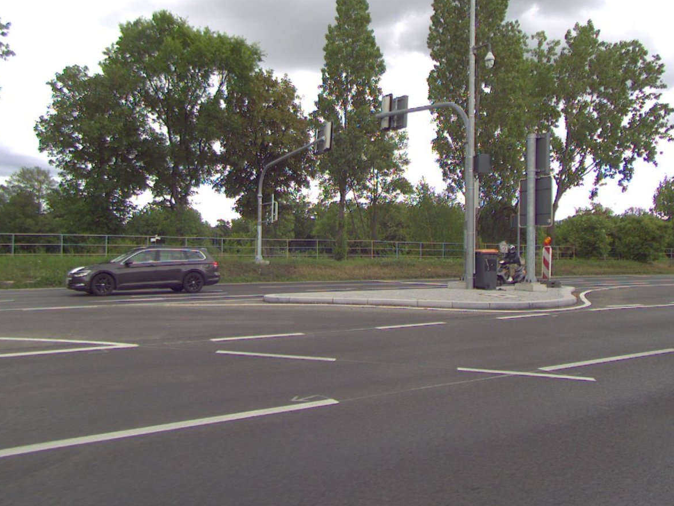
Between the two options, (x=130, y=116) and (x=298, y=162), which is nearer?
(x=130, y=116)

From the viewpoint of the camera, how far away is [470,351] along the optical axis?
7883 millimetres

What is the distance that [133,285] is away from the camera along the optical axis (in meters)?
16.9

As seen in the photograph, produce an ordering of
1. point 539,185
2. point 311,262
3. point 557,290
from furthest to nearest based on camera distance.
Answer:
point 311,262 → point 539,185 → point 557,290

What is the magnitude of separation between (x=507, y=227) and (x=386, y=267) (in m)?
27.3

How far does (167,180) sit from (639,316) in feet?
94.6

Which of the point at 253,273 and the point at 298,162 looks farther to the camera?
the point at 298,162

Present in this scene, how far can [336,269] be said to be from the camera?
30.4m

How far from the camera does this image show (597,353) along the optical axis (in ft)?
26.2

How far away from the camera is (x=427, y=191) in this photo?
5101 centimetres

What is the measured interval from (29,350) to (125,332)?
5.27 feet

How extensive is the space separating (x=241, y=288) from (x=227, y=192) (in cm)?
2215

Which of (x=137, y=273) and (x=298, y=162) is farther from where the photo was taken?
(x=298, y=162)

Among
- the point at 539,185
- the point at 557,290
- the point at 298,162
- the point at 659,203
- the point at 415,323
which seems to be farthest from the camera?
the point at 659,203

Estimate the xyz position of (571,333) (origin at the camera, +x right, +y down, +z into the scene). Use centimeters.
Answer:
(384, 126, 957)

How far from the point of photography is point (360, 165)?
31779 millimetres

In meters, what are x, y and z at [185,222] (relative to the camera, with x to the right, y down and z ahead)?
(-9.44, -1.81, 34.48)

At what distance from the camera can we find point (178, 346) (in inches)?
296

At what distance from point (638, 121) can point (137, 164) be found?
4332 centimetres

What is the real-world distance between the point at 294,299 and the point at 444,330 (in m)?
4.68

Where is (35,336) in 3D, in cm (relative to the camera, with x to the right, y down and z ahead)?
(-441, 118, 802)

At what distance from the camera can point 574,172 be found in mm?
50609

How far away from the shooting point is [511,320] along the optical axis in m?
10.8
